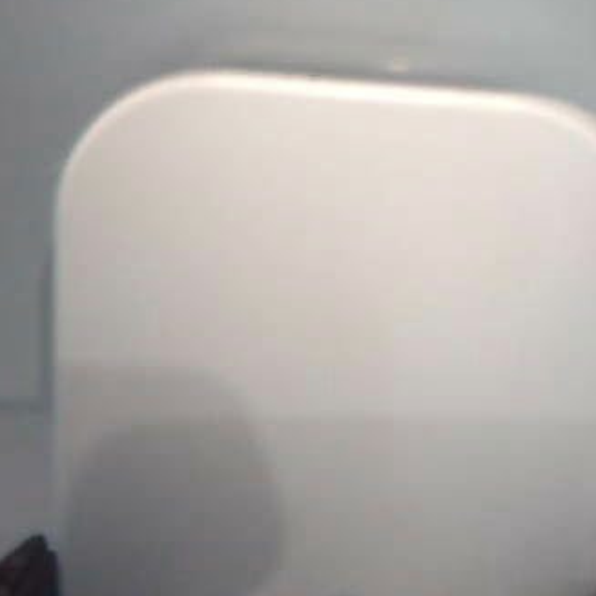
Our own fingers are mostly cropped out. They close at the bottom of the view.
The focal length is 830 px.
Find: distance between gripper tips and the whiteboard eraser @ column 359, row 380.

~2.4 cm.

